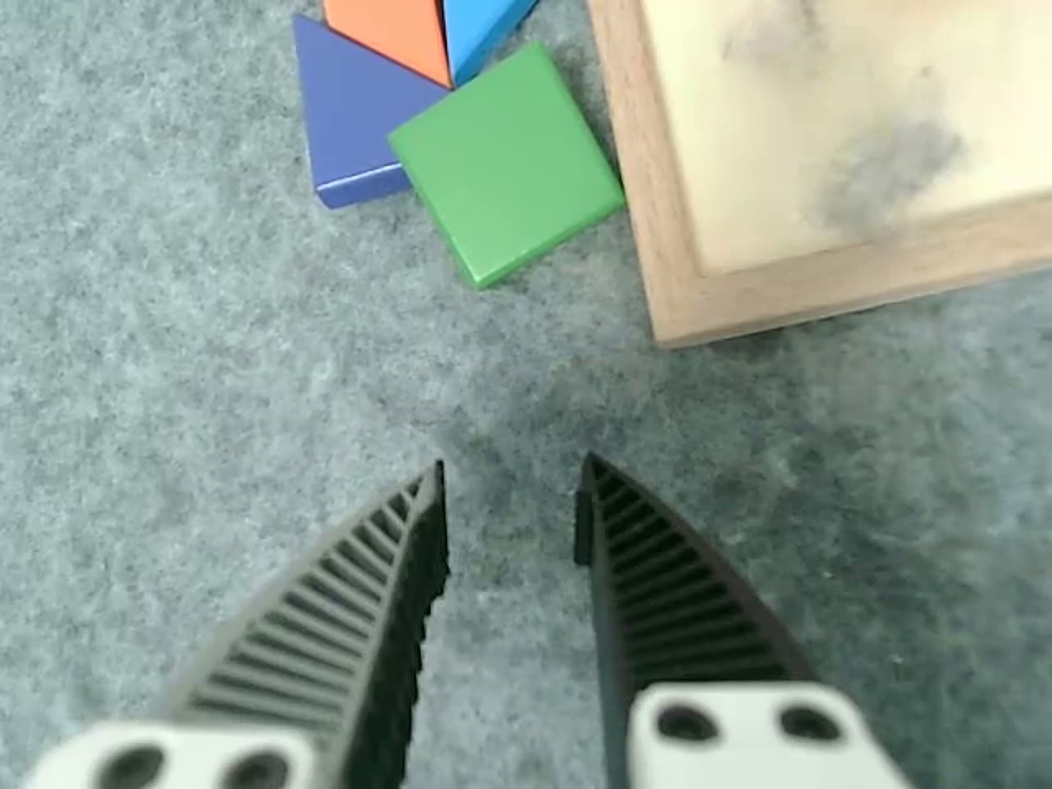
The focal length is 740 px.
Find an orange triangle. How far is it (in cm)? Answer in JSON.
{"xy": [396, 28], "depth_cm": 16.2}
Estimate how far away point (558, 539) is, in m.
0.14
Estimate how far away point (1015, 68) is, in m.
0.13
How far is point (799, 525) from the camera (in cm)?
13.3
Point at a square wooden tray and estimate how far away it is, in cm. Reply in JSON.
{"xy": [1006, 239], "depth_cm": 12.2}
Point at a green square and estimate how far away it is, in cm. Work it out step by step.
Position in the image: (505, 163)
Edge pixels: (462, 88), (556, 245)
Span in the image = √((556 − 462)² + (245 − 88)²) = 183 px
Actual span ≈ 3.5 cm
Distance from the camera = focal length × actual span ÷ span in the image = 740 × 3.5 ÷ 183 = 14.2 cm
